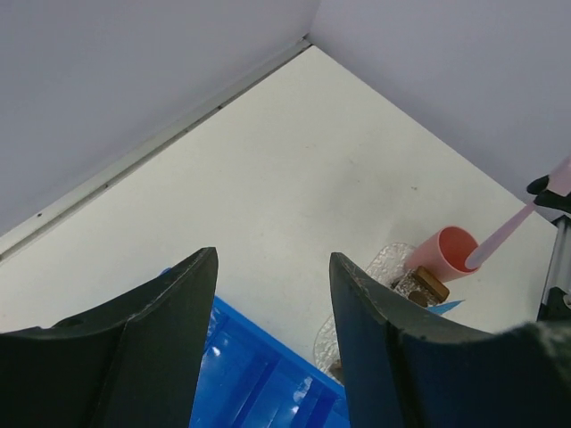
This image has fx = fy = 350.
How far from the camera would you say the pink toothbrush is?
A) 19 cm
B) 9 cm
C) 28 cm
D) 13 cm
C
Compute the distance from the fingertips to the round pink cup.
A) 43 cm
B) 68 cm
A
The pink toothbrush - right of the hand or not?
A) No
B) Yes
B
